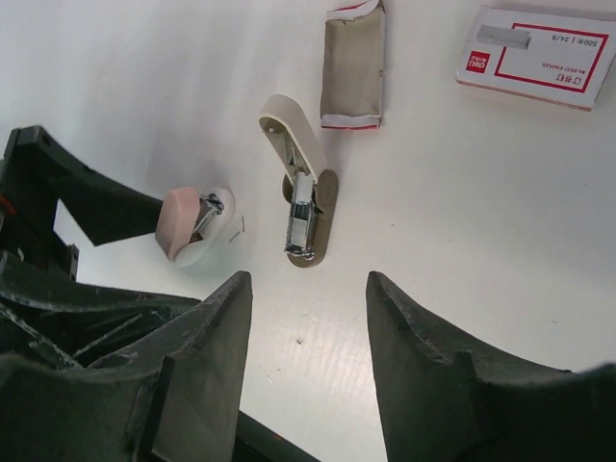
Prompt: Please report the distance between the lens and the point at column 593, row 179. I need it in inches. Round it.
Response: Approximately 8 in.

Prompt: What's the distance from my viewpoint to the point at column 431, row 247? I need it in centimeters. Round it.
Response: Approximately 24 cm.

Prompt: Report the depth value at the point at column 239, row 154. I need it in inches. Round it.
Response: Approximately 12 in.

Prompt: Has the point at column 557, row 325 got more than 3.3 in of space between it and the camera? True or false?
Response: True.

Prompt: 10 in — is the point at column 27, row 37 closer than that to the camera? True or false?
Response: False.

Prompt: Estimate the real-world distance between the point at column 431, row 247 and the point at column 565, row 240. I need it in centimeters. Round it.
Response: Approximately 7 cm.

